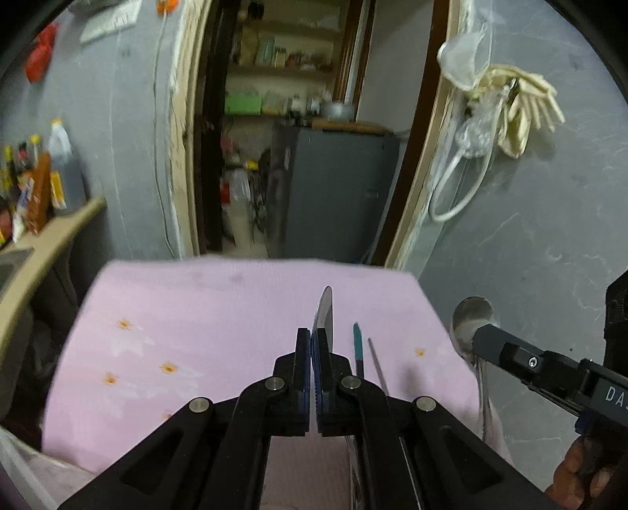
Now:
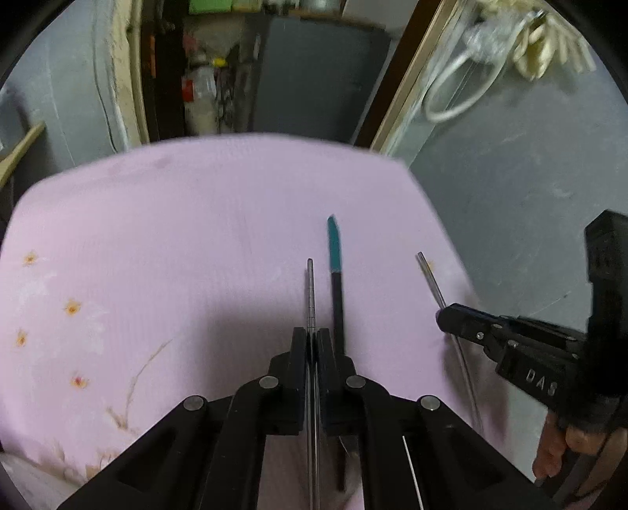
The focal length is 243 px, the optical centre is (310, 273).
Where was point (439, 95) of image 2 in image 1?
[443, 195]
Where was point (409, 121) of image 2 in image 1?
[420, 224]
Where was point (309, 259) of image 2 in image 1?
[341, 352]
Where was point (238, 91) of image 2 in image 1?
[270, 197]
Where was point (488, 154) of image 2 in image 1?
[490, 241]
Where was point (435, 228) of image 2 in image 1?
[433, 322]
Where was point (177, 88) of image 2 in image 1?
[216, 190]
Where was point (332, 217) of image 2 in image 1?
[356, 323]
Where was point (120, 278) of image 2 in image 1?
[209, 355]
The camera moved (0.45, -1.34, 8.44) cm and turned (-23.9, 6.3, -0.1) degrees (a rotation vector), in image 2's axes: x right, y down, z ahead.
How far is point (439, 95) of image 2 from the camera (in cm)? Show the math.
Same point in image 1: (443, 195)
Lens distortion: too large to triangulate
Depth by eye ~ 45.9 cm
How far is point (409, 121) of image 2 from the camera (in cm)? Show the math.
Same point in image 1: (420, 224)
Lens distortion: too large to triangulate
Depth by eye ~ 55.7 cm
